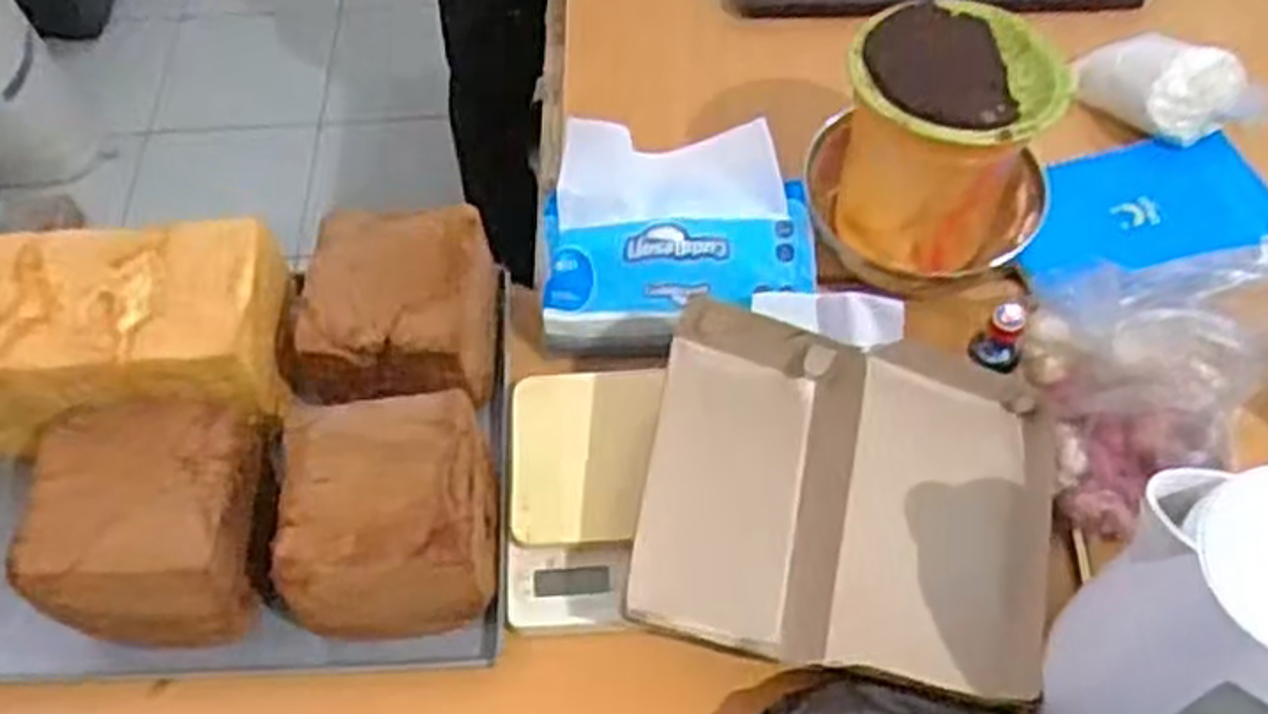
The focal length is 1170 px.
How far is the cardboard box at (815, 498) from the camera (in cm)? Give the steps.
Endpoints: (647, 465), (1049, 542)
Physical span ≈ 25.1 cm
Apparent span = √((1049 - 647)² + (542 - 465)²) = 409 px
Distance = focal length × physical span / apparent span = 1170 × 25.1 / 409 = 71.8 cm
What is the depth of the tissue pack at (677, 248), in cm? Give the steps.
Endpoints: (540, 234), (812, 234)
Physical span ≈ 18.4 cm
Apparent span = 812 - 540 = 272 px
Distance = focal length × physical span / apparent span = 1170 × 18.4 / 272 = 79.1 cm
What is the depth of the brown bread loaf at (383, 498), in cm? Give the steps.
Endpoints: (385, 397), (383, 638)
Physical span ≈ 14.0 cm
Apparent span = √((385 - 383)² + (638 - 397)²) = 241 px
Distance = focal length × physical span / apparent span = 1170 × 14.0 / 241 = 68.0 cm
